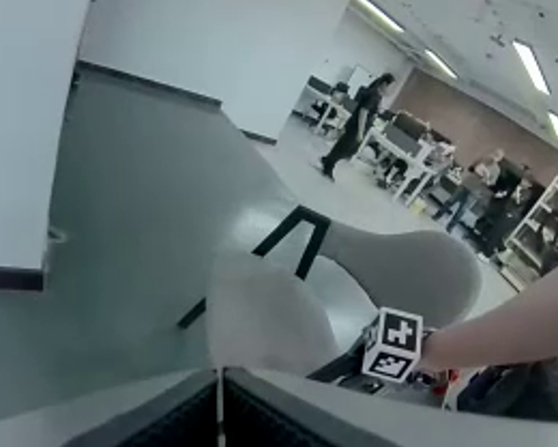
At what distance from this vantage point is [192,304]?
1.240 meters

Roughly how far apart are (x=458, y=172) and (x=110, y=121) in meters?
4.499

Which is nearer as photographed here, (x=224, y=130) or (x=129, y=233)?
(x=129, y=233)

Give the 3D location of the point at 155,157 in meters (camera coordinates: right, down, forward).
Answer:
(-0.785, -0.423, 1.946)

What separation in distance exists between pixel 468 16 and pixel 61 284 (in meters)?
4.154

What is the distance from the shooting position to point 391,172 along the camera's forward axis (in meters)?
4.623

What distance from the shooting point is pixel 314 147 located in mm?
4443

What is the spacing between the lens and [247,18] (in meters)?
2.889

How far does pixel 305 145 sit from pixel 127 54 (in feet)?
8.486

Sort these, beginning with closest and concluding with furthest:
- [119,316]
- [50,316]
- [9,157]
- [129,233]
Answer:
[9,157]
[50,316]
[119,316]
[129,233]

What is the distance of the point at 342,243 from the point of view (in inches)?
37.57

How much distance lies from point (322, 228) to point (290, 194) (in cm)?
169.9

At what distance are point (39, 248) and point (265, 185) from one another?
1804 millimetres

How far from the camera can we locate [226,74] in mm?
3207

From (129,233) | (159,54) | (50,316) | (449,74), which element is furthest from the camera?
(449,74)

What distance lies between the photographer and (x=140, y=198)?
5.151 feet

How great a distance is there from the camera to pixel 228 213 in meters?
1.910

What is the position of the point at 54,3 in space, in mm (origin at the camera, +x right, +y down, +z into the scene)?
(-428, -444, 461)

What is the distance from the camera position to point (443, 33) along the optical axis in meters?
3.810

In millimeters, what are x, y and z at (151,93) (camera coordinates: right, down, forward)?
(-1239, -1304, 2890)

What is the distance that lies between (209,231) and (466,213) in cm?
397.0

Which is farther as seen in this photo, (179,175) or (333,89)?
(333,89)

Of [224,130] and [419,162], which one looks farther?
[419,162]
